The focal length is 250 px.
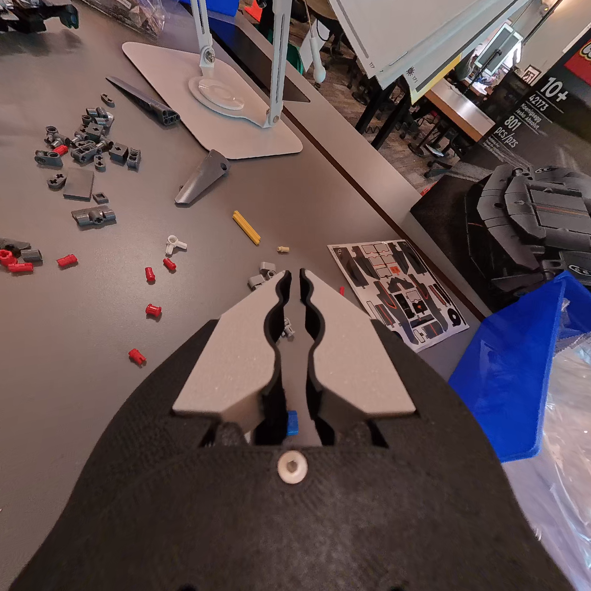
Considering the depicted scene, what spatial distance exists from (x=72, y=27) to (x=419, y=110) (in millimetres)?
4112

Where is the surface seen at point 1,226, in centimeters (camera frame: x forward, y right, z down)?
(16.5, -19.6, -4.6)

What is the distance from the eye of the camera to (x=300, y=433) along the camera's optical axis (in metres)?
0.18

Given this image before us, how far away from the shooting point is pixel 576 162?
0.902 feet

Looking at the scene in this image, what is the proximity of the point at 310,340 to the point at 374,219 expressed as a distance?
238 millimetres

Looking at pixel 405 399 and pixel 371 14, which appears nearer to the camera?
pixel 405 399

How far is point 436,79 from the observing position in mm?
201

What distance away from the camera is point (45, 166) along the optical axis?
7.83 inches

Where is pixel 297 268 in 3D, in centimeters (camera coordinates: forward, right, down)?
(25.7, 0.2, -2.8)

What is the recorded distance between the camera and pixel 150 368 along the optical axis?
0.526 ft

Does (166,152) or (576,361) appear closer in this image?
(576,361)

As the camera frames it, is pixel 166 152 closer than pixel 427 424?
No

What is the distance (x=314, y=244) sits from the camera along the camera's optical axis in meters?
0.29

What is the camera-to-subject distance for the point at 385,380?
2.82 inches

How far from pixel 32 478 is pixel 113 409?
39mm

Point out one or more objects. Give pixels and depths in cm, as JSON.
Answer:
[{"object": "sticker sheet", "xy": [396, 294], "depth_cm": 30.1}, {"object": "blue bin", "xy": [518, 367], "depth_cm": 18.6}, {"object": "printed box", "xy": [527, 223], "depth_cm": 31.8}, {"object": "yellow axle", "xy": [246, 227], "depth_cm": 24.9}]

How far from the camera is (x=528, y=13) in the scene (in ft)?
12.29

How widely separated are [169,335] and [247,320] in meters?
0.11
